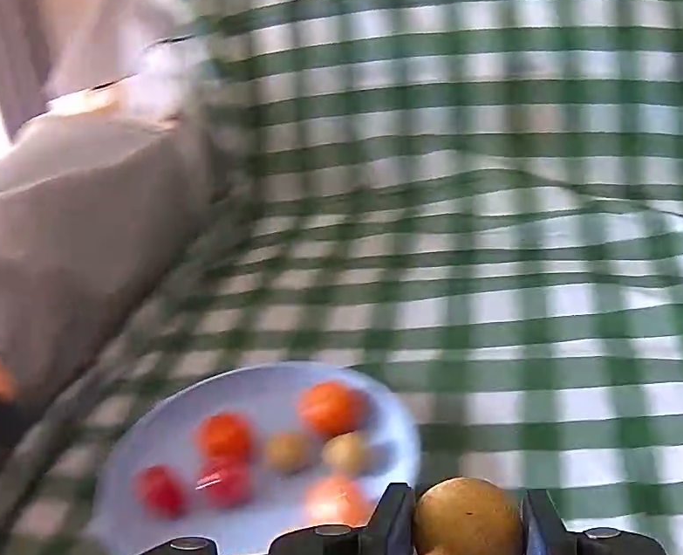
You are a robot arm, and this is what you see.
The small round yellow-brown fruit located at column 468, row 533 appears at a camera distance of 12 cm.
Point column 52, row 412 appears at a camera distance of 46 cm.
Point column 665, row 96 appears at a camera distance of 59 cm.
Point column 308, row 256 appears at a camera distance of 64 cm.
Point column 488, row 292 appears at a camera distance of 52 cm.
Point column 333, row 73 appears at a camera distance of 70 cm.
